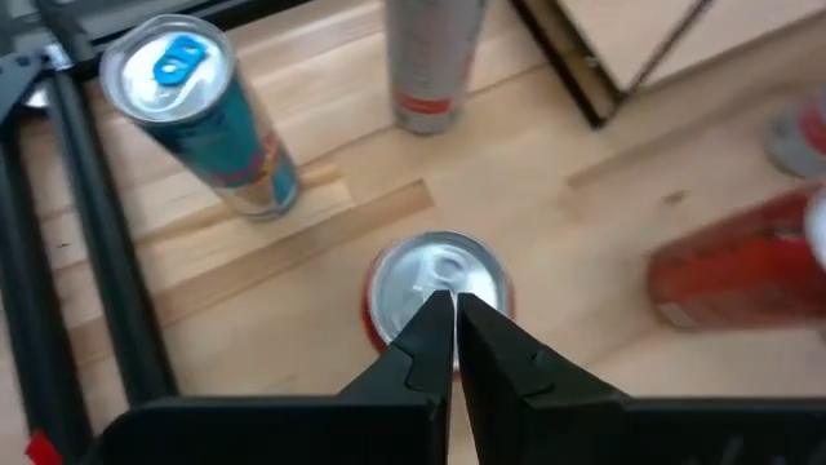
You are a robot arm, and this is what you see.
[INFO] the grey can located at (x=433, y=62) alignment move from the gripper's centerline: 2 mm to the left; 67 mm up.
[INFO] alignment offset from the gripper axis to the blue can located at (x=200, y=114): 99 mm to the left; 44 mm up.
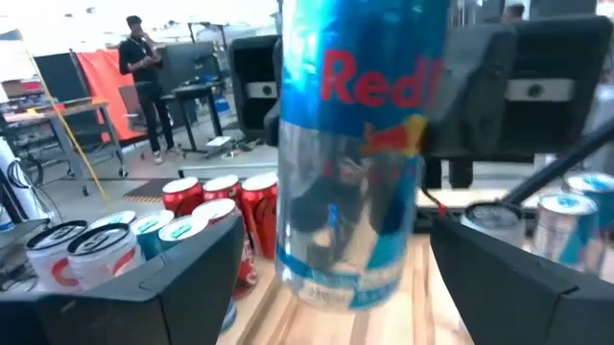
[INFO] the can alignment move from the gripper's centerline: 1 mm to the right; 31 mm up.
